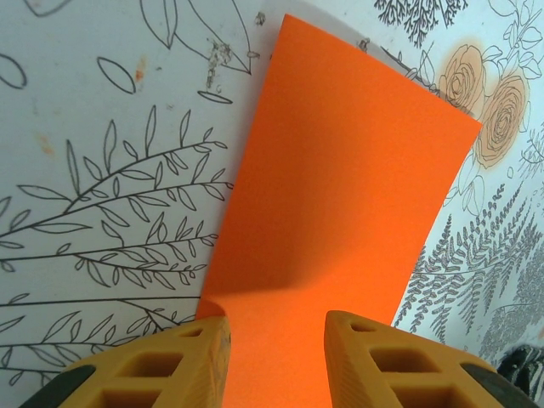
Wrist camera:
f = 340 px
What's the range from the camera to the surface at (25, 280)?
[A] 115 mm
[B] 61 mm
B
Which is at a greater distance from the camera, the surface at (462, 176) or the surface at (472, 13)?
[A] the surface at (472, 13)
[B] the surface at (462, 176)
B
What's the distance from my viewpoint to the surface at (473, 172)?
[A] 75 mm
[B] 269 mm
[C] 142 mm
C
